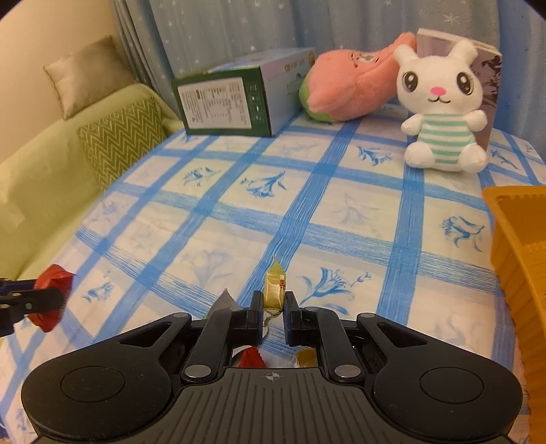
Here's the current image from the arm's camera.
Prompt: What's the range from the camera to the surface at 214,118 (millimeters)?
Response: Its depth is about 428mm.

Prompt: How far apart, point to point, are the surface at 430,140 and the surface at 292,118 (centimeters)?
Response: Just about 27.2cm.

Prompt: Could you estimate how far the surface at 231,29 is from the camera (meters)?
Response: Roughly 0.665m.

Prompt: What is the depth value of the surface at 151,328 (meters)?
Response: Roughly 0.077m from the viewpoint.

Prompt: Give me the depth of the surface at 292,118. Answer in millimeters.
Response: Close to 454mm.

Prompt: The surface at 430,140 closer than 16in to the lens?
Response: yes

